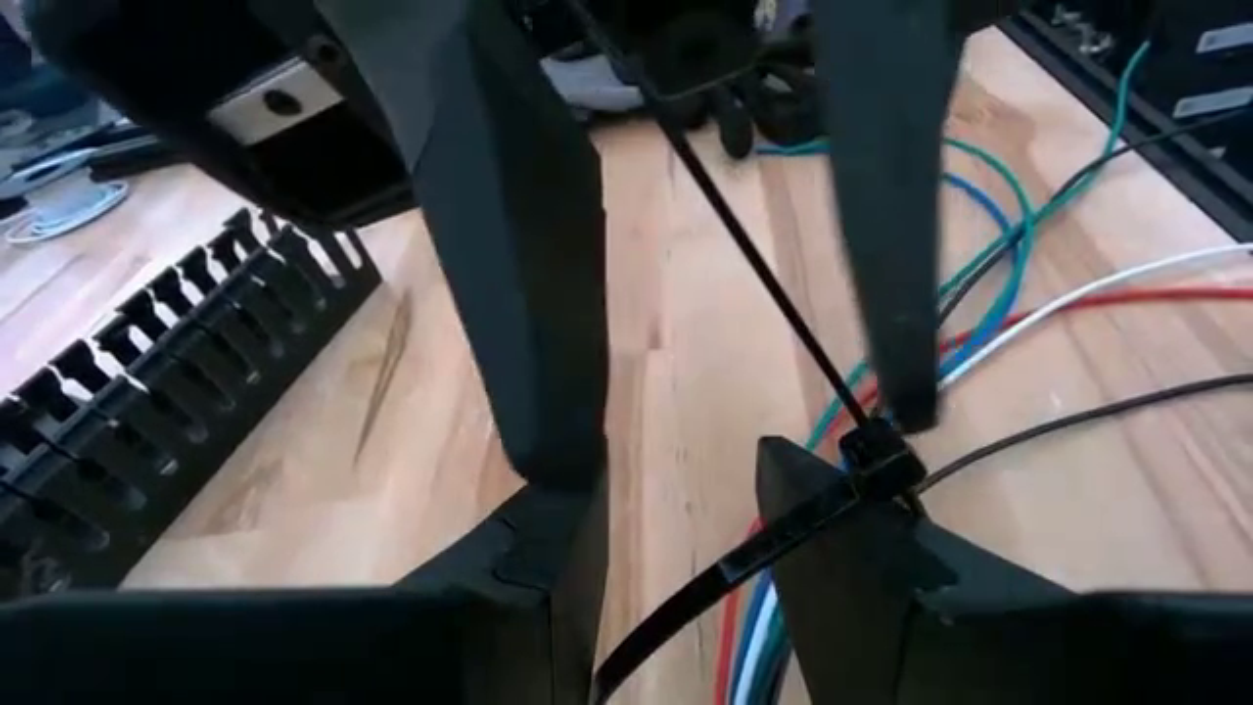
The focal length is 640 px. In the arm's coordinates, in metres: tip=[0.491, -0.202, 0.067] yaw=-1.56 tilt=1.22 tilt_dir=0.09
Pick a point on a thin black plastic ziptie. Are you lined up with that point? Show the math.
Thin black plastic ziptie: pixel (833, 502)
Going straight down, the gripper lands at: (730, 639)
Gap right in the picture ≈ 0.019 m
Gap up in the picture ≈ -0.022 m, ignoring height (the point only appears above the landing spot because of the viewpoint)
Picture right, in the arm's axes = (cos(yaw), sin(yaw)) = (cos(-1.56), sin(-1.56)) = (0.011, -1.000)
Picture up, in the arm's axes = (-sin(yaw), cos(yaw)) = (1.000, 0.011)
Move = gap right × picture right + gap up × picture up = 0.019 × (0.011, -1.000) + (-0.022) × (1.000, 0.011) = (-0.022, -0.019) m
Target = tip + move = (0.491, -0.202) + (-0.022, -0.019) = (0.469, -0.221) m
Distance to move = √((-0.022)² + (-0.019)²) = 0.029 m
Lined up (within 0.02 m)? 0.029 ≥ 0.02, so no
